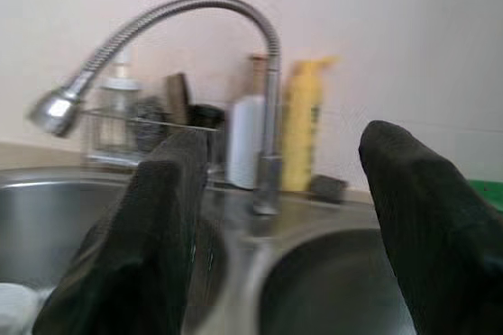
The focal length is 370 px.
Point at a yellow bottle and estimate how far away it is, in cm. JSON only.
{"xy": [304, 91], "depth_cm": 50.9}
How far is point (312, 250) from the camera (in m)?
0.413
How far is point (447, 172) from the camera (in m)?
0.071
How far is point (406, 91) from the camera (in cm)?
53.1
